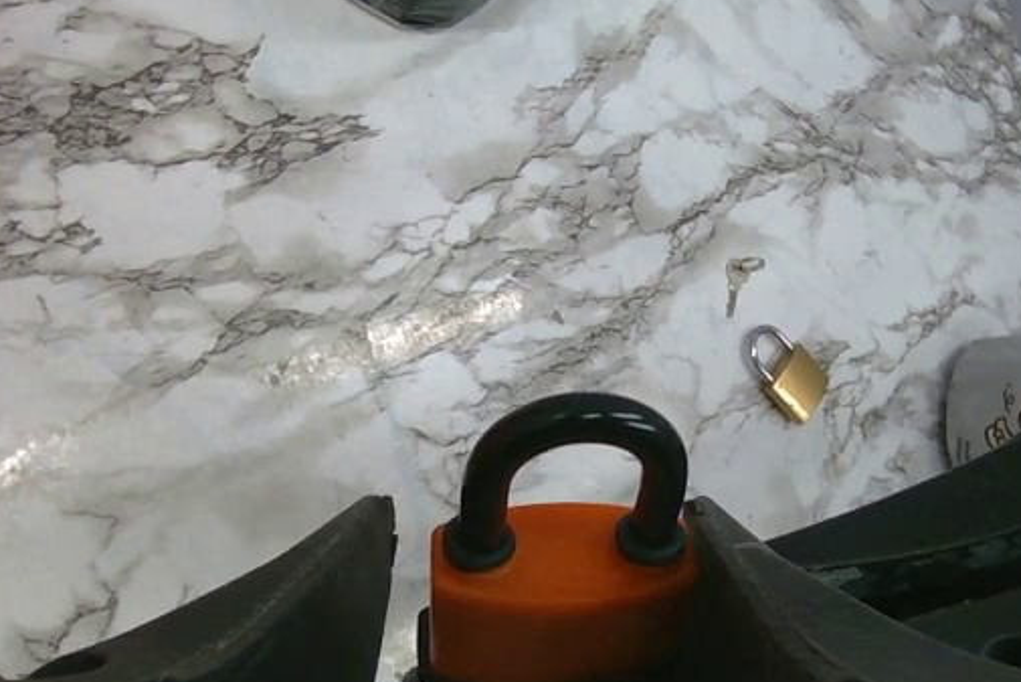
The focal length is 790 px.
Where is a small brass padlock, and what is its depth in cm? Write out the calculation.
Pixel: (795, 383)
Edges: (750, 336), (817, 403)
Size in the image = √((817 − 750)² + (403 − 336)²) = 95 px
True size ≈ 5.5 cm
Distance from the camera = focal length × true size / size in the image = 790 × 5.5 / 95 = 45.7 cm
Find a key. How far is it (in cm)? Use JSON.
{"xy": [740, 268], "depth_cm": 45.2}
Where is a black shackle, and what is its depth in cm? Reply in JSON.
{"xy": [579, 415], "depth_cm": 11.1}
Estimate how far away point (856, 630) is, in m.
0.084
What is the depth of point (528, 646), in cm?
12.7
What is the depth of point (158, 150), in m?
0.305
